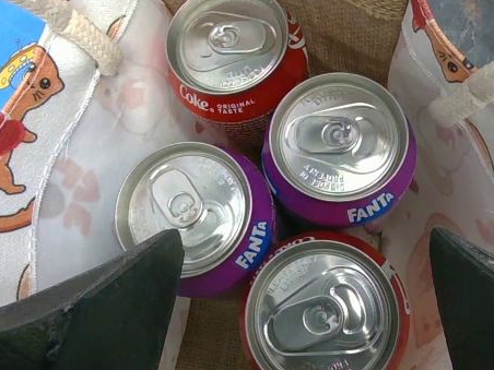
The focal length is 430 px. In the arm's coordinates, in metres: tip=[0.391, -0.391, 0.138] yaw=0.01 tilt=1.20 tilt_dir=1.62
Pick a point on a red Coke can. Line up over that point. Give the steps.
Red Coke can: pixel (233, 47)
Going straight down, the gripper lands at: (306, 241)
Offset right in the image ≈ -0.030 m
Offset up in the image ≈ 0.083 m
Image right, in the arm's axes = (cos(yaw), sin(yaw)) = (cos(0.01), sin(0.01)) = (1.000, 0.010)
Image up, in the arm's axes = (-sin(yaw), cos(yaw)) = (-0.010, 1.000)
Move = offset right × image right + offset up × image up = -0.030 × (1.000, 0.010) + 0.083 × (-0.010, 1.000) = (-0.031, 0.083) m
New position = tip + move = (0.391, -0.391) + (-0.031, 0.083) = (0.360, -0.308) m
Distance to move = √((-0.031)² + 0.083²) = 0.089 m
Lined up before moving (within 0.02 m)? 0.089 ≥ 0.02, so no
